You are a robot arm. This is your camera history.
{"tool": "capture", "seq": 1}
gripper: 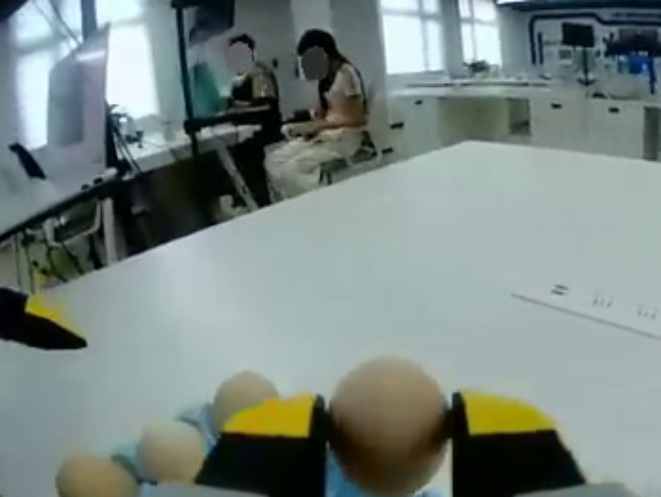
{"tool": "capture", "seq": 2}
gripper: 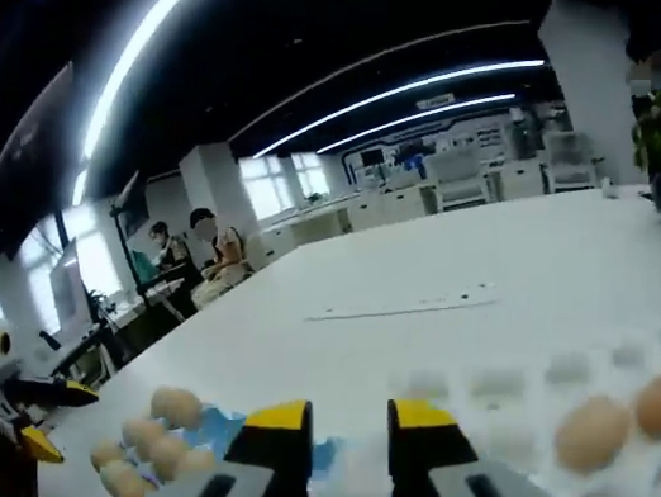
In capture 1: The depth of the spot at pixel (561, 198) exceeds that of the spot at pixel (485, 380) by 27.2 centimeters.
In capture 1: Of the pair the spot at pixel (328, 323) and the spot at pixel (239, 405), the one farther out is the spot at pixel (328, 323).
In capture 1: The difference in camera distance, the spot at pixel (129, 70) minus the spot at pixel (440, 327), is 321.4 centimeters.
